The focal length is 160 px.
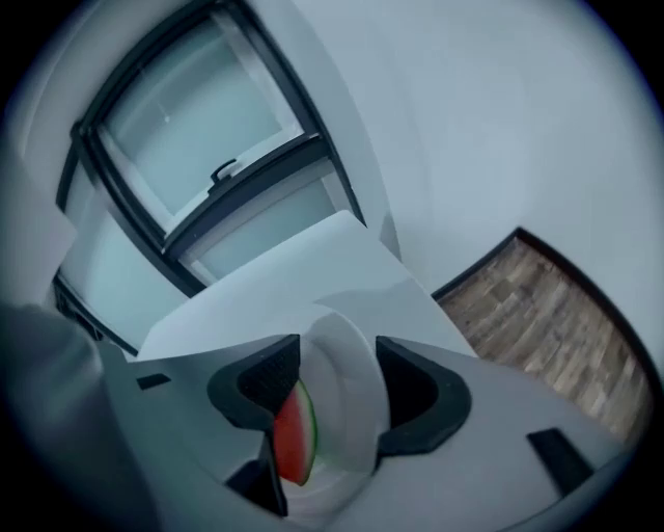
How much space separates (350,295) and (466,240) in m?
0.700

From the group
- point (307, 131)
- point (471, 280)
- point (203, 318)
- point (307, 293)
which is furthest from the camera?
point (471, 280)

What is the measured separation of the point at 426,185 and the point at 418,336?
40.8 cm

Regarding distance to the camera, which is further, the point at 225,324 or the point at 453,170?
the point at 453,170

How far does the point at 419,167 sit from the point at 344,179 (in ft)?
0.974

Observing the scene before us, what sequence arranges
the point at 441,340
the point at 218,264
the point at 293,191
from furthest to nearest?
the point at 218,264 → the point at 293,191 → the point at 441,340

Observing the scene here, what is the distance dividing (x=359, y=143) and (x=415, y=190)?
180mm

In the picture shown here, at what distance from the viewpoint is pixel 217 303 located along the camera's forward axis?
0.269 meters

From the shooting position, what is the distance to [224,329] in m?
0.205

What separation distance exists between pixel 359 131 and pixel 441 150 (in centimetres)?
23.4

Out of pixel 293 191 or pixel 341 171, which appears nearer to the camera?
pixel 341 171

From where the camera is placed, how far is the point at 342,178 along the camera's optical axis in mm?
561

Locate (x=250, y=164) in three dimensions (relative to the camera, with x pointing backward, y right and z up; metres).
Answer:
(-0.473, -0.300, 0.355)

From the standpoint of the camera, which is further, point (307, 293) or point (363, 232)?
point (363, 232)

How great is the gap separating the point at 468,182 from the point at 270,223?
78.2cm

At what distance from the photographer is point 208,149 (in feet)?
1.362

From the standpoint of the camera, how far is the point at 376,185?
370mm

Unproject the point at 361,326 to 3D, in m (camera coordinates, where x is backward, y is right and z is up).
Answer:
(-0.134, 0.025, -0.057)

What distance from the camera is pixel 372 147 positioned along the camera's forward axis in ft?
0.904

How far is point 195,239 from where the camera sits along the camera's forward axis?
21.35 inches

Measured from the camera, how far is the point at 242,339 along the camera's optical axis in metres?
0.178

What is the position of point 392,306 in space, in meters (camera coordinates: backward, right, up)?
(-0.133, 0.053, -0.039)

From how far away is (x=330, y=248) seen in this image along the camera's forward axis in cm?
23.7
